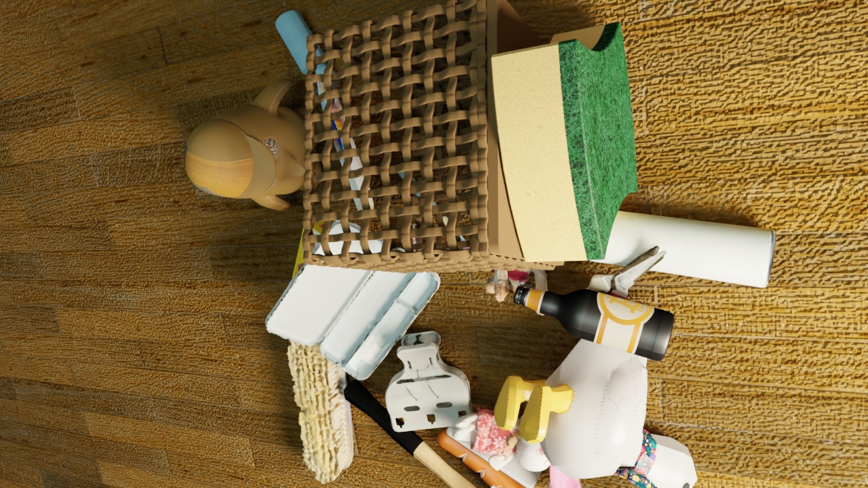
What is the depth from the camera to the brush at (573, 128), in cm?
64.0
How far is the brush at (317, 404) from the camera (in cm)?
103.3
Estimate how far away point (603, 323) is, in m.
0.709
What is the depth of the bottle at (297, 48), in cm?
88.2
